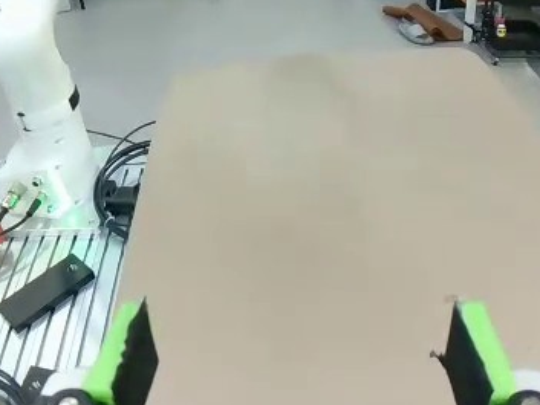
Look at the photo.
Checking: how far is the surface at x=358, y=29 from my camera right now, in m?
3.211 metres

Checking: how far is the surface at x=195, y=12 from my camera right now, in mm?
3527 millimetres

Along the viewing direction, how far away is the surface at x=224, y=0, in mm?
3702 millimetres

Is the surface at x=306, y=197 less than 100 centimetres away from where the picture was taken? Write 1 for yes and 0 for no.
1

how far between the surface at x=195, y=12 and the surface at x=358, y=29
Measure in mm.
1129 millimetres

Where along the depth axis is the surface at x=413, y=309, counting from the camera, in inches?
21.2 inches

